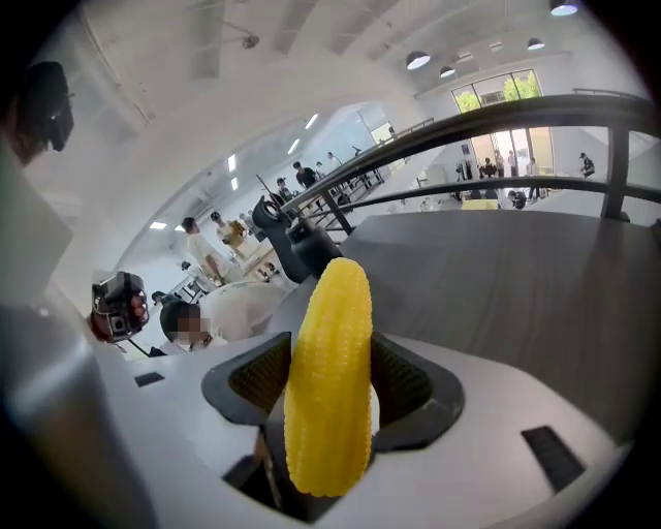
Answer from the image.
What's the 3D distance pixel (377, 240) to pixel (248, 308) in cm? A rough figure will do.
66
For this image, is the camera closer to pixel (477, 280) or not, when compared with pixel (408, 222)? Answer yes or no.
Yes
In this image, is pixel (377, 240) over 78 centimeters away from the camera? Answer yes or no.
No
